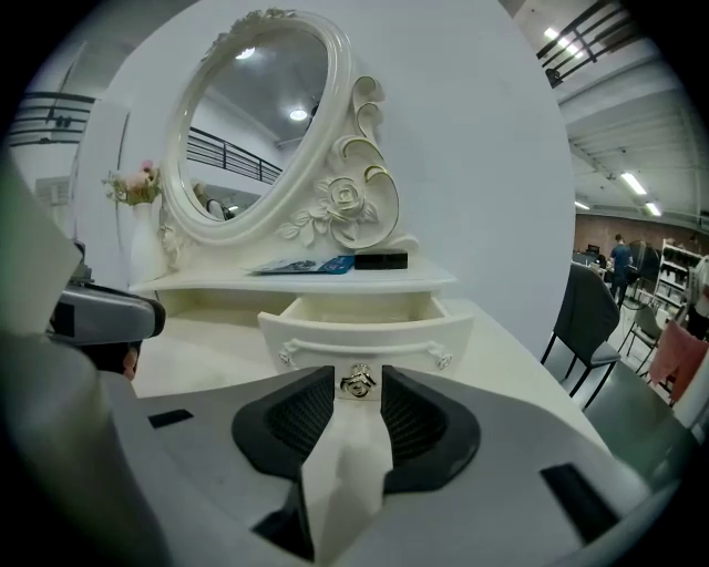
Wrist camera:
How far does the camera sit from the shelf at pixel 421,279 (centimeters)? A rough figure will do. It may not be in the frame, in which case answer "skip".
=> 15 centimeters
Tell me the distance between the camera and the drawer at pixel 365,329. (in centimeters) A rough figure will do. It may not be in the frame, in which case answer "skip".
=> 11 centimeters
